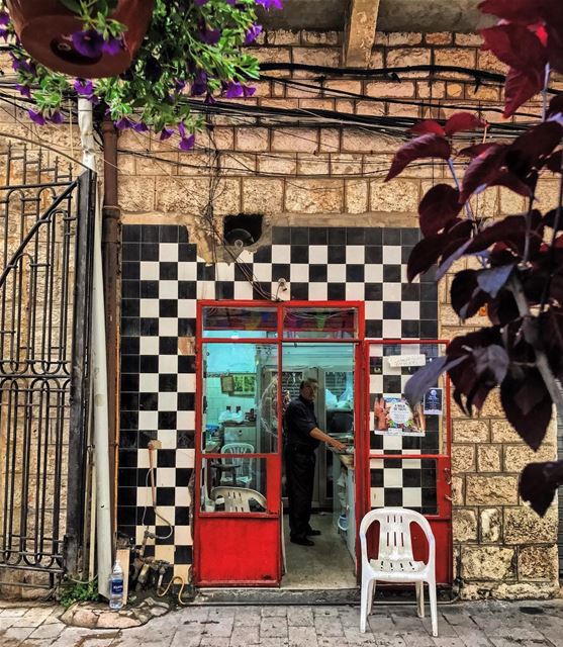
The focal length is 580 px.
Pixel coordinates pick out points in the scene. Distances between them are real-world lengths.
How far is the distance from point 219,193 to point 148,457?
2.34 metres

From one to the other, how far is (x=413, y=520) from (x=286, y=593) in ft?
4.02

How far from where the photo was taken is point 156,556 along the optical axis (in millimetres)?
4785

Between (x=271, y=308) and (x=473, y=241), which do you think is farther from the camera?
(x=271, y=308)

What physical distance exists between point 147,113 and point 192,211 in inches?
104

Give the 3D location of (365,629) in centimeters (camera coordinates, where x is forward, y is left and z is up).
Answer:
(419, -61, -221)

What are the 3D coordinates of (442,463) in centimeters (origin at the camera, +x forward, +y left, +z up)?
(495, -137, -119)

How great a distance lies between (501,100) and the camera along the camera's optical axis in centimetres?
518

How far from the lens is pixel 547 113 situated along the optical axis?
1.17 metres

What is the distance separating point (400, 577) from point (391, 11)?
180 inches

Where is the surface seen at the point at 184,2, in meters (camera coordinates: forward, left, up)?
(2.00, 0.33, 1.11)

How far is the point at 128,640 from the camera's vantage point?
404cm

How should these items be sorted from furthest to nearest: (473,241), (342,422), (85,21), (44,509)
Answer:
(342,422) → (44,509) → (85,21) → (473,241)

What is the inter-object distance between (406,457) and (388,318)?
3.93 feet

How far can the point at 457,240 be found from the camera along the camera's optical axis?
49.1 inches

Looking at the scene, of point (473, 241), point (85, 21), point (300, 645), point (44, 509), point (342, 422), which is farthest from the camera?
point (342, 422)

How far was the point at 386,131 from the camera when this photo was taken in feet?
16.7

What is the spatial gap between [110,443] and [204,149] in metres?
2.63

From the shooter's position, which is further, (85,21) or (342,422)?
(342,422)

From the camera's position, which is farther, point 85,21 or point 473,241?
point 85,21

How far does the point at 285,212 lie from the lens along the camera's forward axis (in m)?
5.11

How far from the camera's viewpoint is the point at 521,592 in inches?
189

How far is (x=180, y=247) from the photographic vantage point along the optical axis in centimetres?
502
